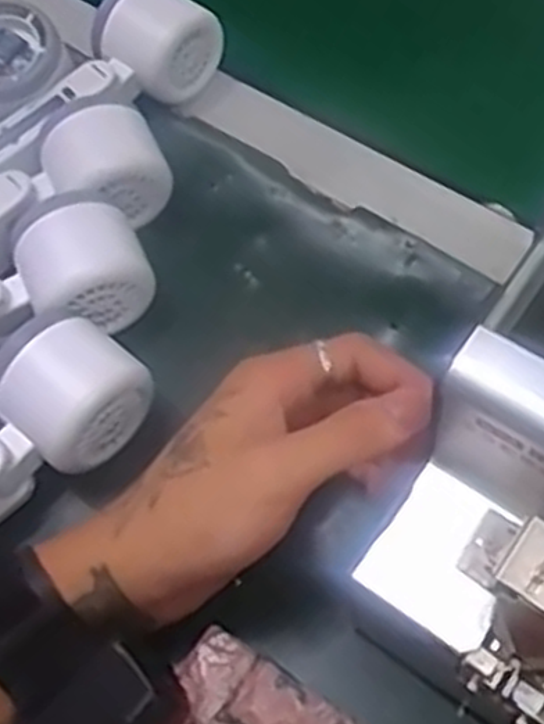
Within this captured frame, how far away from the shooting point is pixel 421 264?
497 millimetres

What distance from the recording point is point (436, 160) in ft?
3.844

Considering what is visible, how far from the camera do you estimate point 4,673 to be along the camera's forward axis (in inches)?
14.76

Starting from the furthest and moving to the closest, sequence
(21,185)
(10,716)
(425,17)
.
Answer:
1. (425,17)
2. (21,185)
3. (10,716)

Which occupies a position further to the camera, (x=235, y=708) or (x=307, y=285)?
(x=307, y=285)

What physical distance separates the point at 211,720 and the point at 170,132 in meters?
0.310

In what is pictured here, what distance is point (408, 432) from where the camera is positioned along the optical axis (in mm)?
379

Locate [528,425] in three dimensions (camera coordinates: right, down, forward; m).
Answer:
(0.081, 0.019, 0.312)

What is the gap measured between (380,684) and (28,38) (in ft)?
1.171

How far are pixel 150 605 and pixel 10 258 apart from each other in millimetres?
185

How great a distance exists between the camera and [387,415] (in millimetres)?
377

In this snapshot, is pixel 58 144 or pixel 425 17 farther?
pixel 425 17

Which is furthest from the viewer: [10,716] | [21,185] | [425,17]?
[425,17]

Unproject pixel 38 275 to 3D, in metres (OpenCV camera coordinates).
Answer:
(-0.108, -0.041, 0.465)

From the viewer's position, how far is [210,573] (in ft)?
1.250

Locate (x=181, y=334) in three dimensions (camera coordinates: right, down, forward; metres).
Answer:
(-0.045, -0.015, 0.499)

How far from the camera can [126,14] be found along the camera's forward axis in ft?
1.734

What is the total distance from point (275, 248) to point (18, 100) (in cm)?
15.5

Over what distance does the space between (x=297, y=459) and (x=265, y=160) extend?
0.221 meters

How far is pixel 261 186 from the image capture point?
1.725 ft

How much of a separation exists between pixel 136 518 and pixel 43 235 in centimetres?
16.0

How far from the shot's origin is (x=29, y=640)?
0.373 metres
